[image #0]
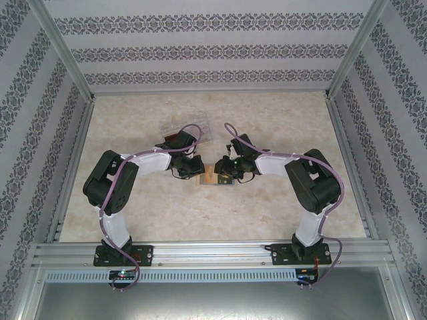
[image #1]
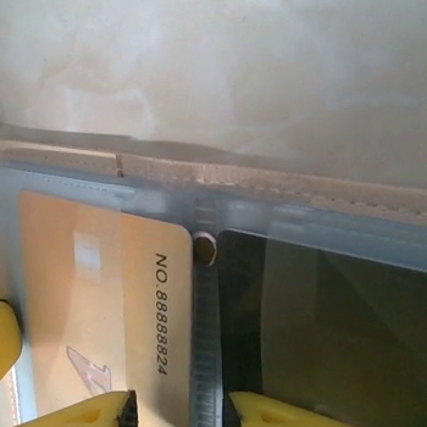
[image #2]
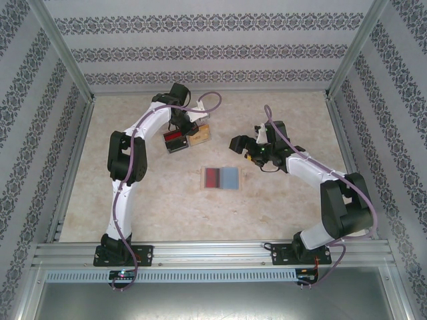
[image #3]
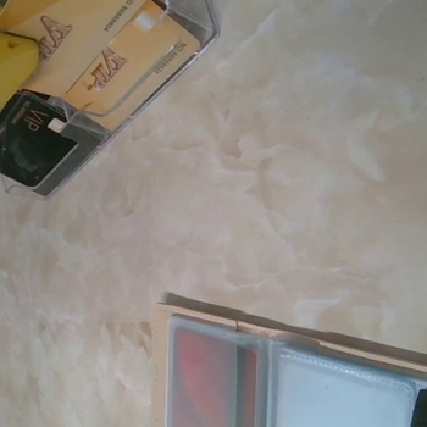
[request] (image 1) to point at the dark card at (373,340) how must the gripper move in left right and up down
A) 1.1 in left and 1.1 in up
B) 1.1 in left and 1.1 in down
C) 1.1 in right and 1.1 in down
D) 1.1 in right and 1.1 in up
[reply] D
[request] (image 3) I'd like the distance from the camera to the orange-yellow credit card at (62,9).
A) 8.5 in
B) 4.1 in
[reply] A
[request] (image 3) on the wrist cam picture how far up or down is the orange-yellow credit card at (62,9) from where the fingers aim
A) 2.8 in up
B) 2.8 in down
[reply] A
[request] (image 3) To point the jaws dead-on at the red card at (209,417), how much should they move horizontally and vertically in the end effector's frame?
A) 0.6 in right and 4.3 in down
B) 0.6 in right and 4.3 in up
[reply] A
